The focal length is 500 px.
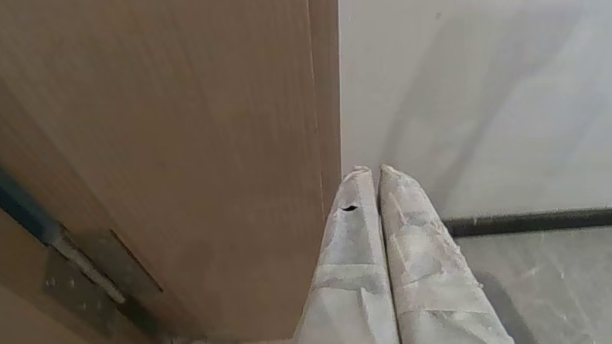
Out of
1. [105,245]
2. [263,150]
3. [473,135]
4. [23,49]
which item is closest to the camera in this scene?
[23,49]

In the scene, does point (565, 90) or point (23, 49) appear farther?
point (565, 90)

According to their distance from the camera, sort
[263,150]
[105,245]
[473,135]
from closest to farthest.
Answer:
[263,150] < [105,245] < [473,135]

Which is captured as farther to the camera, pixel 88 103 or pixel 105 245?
pixel 105 245

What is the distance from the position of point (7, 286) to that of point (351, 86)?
365 mm

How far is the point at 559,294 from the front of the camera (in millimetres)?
752

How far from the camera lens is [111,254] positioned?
505mm

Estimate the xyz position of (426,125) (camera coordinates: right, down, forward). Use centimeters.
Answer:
(14.3, -5.5, 60.0)

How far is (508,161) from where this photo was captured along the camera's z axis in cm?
66.5

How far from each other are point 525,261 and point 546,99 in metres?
0.327

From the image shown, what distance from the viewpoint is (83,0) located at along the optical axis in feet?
0.860

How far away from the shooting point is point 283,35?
0.281 meters

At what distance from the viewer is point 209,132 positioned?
345 millimetres

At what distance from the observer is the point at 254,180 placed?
392 millimetres

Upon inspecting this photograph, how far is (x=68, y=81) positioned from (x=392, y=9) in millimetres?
283

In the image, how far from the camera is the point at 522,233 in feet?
2.682

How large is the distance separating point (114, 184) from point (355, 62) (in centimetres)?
25.9

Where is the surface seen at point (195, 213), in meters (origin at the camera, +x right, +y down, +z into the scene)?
(-0.093, 0.036, 0.431)

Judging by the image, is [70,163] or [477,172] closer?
[70,163]

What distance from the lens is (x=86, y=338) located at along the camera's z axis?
1.689 ft

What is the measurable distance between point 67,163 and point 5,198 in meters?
0.075

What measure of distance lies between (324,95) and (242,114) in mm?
54

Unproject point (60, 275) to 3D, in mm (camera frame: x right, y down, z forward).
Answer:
(-230, 98, 478)
